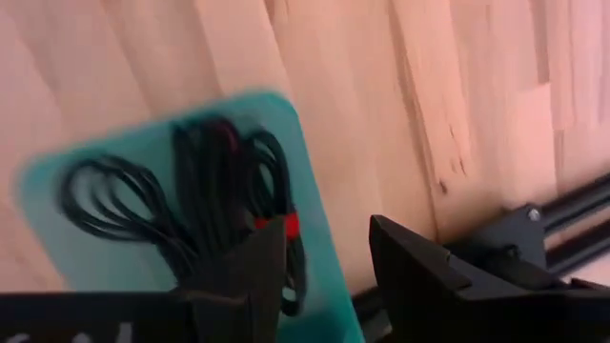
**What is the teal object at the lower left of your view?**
It is a teal tray with dark cables in it.

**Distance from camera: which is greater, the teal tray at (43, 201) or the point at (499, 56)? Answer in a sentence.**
Comparing the teal tray at (43, 201) with the point at (499, 56), the object at greater depth is the point at (499, 56).

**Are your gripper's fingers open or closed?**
Open.

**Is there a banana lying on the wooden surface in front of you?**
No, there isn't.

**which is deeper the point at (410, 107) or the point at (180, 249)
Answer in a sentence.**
Given the point at (410, 107) and the point at (180, 249), the farther one from the lens is the point at (410, 107).

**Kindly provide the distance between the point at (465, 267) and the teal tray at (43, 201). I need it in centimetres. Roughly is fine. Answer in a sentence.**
The Euclidean distance from the point at (465, 267) to the teal tray at (43, 201) measures 22 cm.

